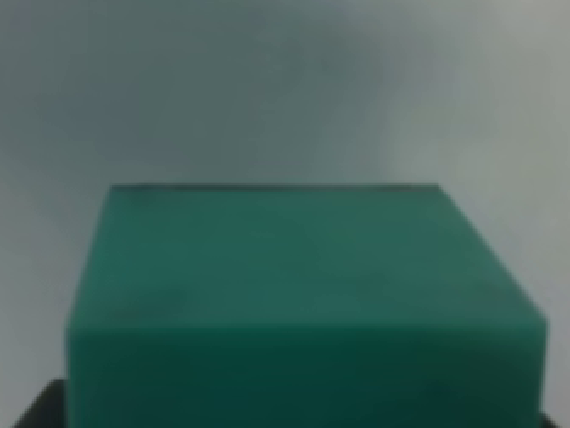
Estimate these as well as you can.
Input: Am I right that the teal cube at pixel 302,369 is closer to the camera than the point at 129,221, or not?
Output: Yes
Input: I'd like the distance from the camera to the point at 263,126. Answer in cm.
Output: 21 centimeters
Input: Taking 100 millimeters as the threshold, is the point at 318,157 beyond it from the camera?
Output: Yes
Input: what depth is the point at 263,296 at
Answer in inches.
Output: 4 inches
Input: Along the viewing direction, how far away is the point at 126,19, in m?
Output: 0.20 meters
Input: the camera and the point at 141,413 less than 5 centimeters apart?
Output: No
